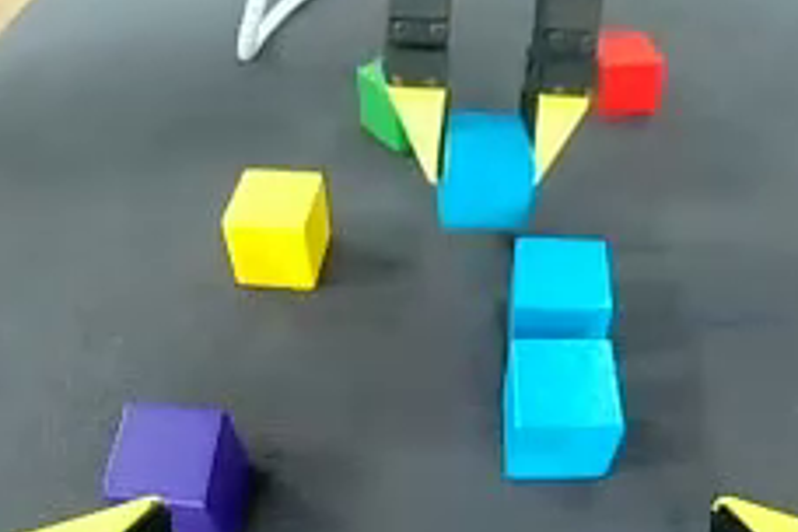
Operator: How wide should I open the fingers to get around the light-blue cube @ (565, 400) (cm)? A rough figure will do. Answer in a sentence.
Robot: For the light-blue cube @ (565, 400), the width is 3 centimeters.
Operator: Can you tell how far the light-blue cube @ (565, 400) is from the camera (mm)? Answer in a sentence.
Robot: The distance between the lens and the light-blue cube @ (565, 400) is 197 millimeters.
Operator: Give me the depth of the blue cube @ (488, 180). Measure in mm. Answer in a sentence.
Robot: From where the picture was taken, the blue cube @ (488, 180) is about 254 millimeters away.
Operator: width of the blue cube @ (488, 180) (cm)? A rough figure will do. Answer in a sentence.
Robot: The physical width of the blue cube @ (488, 180) comes out to 3 centimeters.
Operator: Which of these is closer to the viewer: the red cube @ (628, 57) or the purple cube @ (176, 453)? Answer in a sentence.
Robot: When the red cube @ (628, 57) and the purple cube @ (176, 453) are compared by distance to the camera, the closer is the purple cube.
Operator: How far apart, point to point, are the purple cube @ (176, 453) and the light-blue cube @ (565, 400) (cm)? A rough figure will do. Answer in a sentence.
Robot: Measured in 3D, the distance from the purple cube @ (176, 453) to the light-blue cube @ (565, 400) is 11 centimeters.
